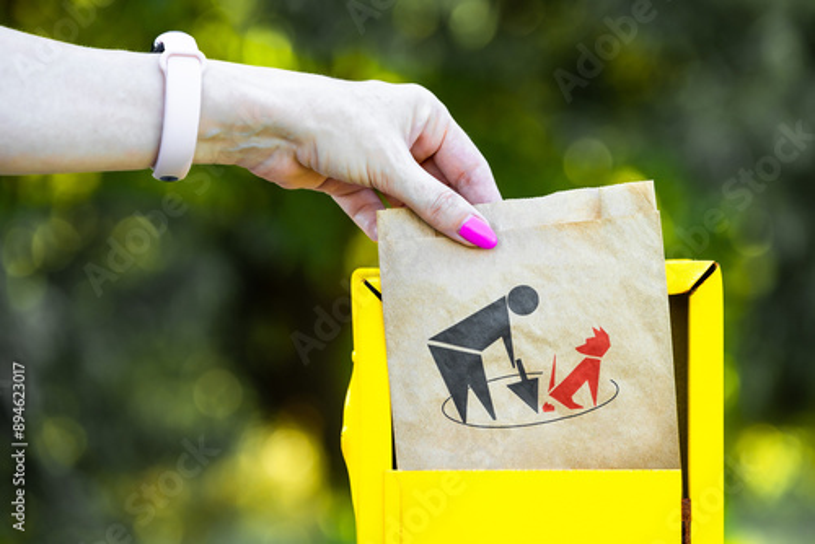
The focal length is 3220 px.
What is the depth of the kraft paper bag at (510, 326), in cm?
131.0
